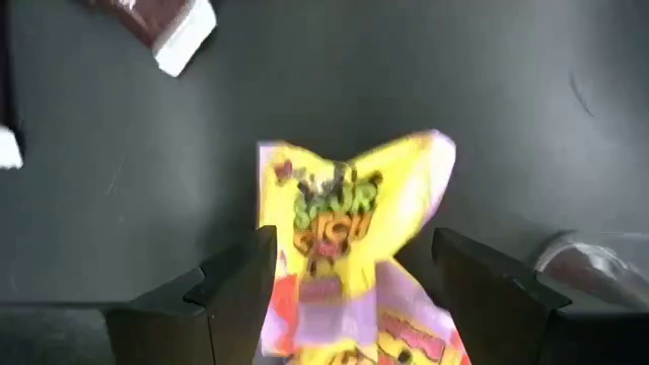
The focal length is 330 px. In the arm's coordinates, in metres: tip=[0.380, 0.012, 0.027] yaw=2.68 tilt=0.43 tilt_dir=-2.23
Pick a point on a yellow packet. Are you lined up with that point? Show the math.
Yellow packet: pixel (344, 233)
Spot straight below the gripper: (358, 242)
Gap right in the picture ≈ -0.006 m
Gap up in the picture ≈ 0.004 m
Picture right, in the arm's axes = (cos(yaw), sin(yaw)) = (cos(2.68), sin(2.68)) = (-0.895, 0.445)
Picture up, in the arm's axes = (-sin(yaw), cos(yaw)) = (-0.445, -0.895)
Move = gap right × picture right + gap up × picture up = -0.006 × (-0.895, 0.445) + 0.004 × (-0.445, -0.895) = (0.004, -0.006) m
Target = tip + move = (0.380, 0.012) + (0.004, -0.006) = (0.384, 0.006) m
Length of the move = √(0.004² + (-0.006)²) = 0.007 m
Lined up (within 0.02 m)? 0.007 < 0.02, so yes
